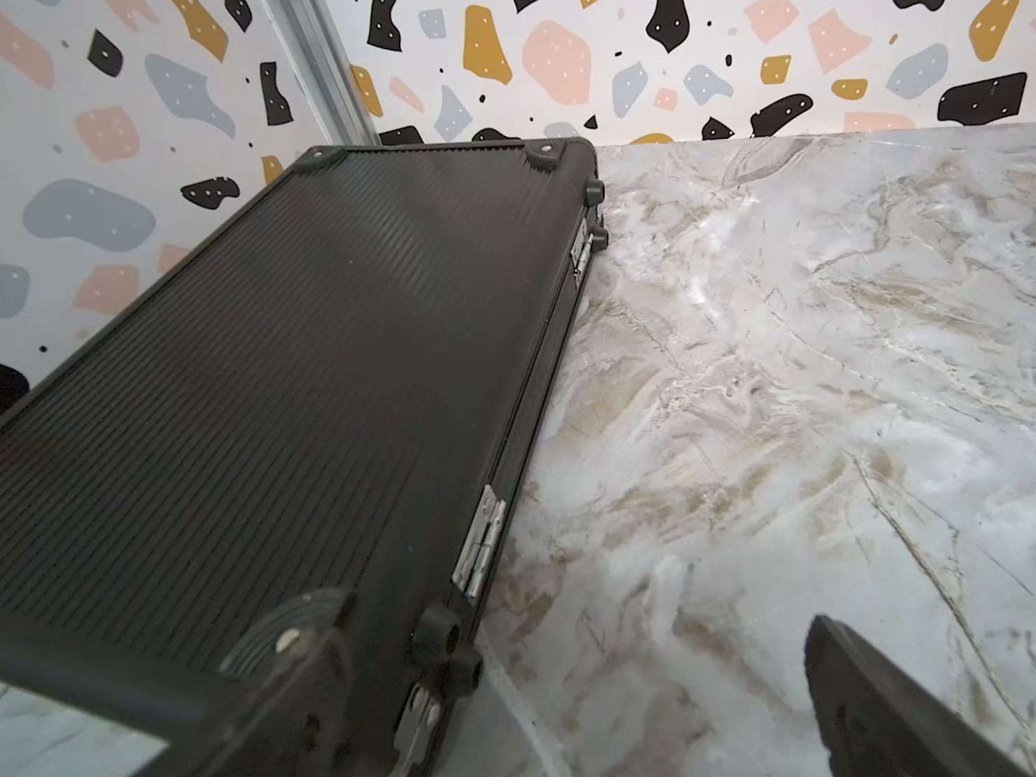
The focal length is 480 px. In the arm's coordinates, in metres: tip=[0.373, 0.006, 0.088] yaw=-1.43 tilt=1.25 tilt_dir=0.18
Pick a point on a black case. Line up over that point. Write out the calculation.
Black case: at (245, 468)
Where the gripper would land: (606, 736)
Offset right in the image: about -0.115 m
Offset up in the image: about 0.063 m
Image right, in the arm's axes = (cos(yaw), sin(yaw)) = (cos(-1.43), sin(-1.43)) = (0.140, -0.990)
Image up, in the arm's axes = (-sin(yaw), cos(yaw)) = (0.990, 0.140)
Move = offset right * image right + offset up * image up = -0.115 * (0.140, -0.990) + 0.063 * (0.990, 0.140) = (0.046, 0.123) m
New position = tip + move = (0.373, 0.006) + (0.046, 0.123) = (0.419, 0.129) m
Length of the move = sqrt(0.046^2 + 0.123^2) = 0.131 m
Already lined up (within 0.02 m)? 0.131 >= 0.02, so no
